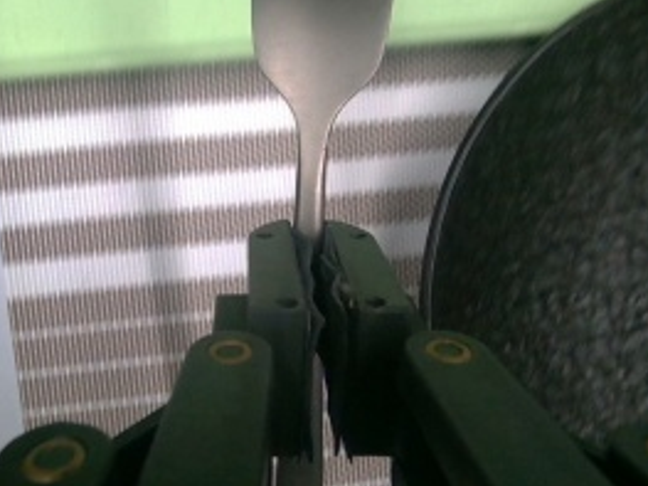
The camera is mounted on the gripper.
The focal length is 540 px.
depth at the point at 158,366:
170 mm
the point at 562,415 vs the point at 385,319 nearer:
the point at 385,319
front-most of the point at 553,270, the point at 363,275:
the point at 363,275
the point at 156,77 distance from lens:
163 mm
the point at 385,319 → the point at 6,265 length:
136 mm
viewer distance to the point at 6,265:
159 mm
